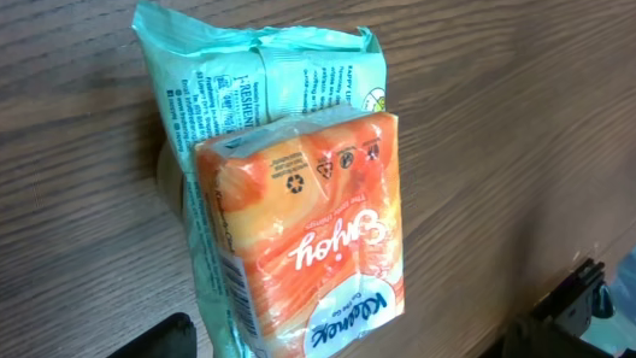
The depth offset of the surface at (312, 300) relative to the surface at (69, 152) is -75 millimetres.
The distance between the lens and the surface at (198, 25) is 107 millimetres.
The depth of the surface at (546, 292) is 452 millimetres.
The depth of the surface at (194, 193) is 116 millimetres.
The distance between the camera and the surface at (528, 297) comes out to 432 millimetres.
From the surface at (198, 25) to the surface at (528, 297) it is 461 millimetres.
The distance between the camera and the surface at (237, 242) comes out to 98 millimetres.
